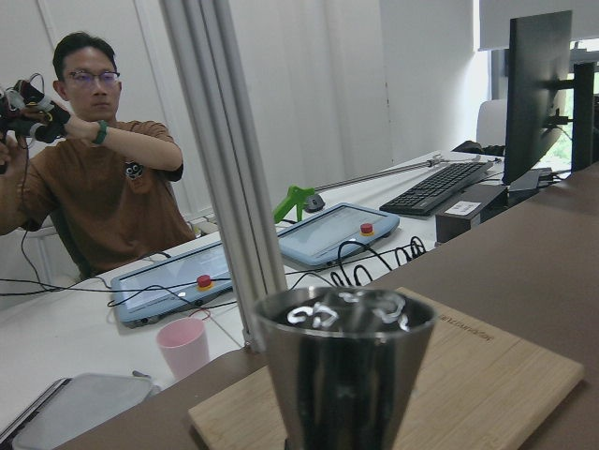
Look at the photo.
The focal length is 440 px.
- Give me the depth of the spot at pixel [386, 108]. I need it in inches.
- 92.3 inches
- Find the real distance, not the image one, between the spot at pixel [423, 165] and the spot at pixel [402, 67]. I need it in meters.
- 1.045 meters
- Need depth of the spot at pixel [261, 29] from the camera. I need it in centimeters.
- 256.3 centimeters
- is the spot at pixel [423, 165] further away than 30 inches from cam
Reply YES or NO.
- YES
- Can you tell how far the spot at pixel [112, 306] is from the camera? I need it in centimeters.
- 90.7 centimeters
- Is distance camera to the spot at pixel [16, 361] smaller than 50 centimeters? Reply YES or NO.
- NO
